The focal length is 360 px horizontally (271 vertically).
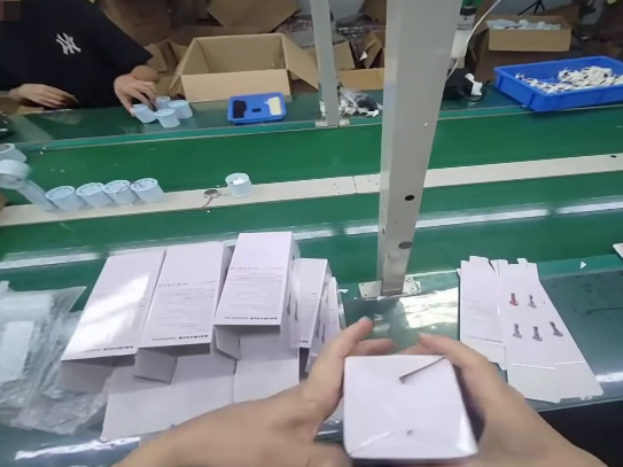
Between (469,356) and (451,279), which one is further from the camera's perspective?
(451,279)

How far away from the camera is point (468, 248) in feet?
2.26

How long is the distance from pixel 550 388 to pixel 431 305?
22.5 cm

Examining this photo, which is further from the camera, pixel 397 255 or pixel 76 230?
pixel 76 230

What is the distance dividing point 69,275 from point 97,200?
256mm

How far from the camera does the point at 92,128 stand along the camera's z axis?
1543 mm

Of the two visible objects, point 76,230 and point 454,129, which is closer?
point 76,230

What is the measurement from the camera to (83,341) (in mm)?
410

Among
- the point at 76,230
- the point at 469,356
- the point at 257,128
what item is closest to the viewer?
the point at 469,356

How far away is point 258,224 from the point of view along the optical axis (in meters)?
0.82

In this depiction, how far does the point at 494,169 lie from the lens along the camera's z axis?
0.81 meters

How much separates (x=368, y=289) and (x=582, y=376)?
0.37 metres

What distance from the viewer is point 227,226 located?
0.82 meters

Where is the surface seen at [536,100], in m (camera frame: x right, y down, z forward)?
(0.683, -0.534, 1.024)

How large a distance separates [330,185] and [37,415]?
0.72 meters

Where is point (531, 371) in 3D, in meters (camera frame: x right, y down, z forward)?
(0.331, 0.275, 0.516)

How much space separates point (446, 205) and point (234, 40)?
1476mm

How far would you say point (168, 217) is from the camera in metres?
0.88

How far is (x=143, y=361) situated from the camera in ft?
1.32

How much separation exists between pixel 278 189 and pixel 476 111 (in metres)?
0.76

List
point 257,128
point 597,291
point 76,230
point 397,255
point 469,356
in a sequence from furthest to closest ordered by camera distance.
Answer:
point 257,128, point 76,230, point 597,291, point 397,255, point 469,356

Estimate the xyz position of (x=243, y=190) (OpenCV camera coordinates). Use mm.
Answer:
(-157, -134, 874)

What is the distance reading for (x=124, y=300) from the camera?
1.449 ft
